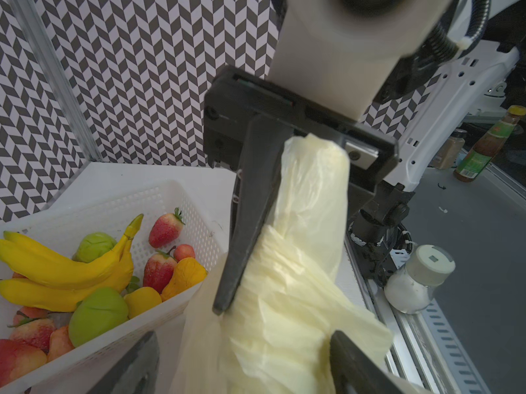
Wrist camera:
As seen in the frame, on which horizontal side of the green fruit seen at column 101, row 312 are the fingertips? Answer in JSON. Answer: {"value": "right"}
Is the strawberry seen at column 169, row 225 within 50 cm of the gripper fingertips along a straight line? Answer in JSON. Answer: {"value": true}
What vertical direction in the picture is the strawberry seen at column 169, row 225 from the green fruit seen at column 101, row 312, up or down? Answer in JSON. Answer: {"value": "up"}
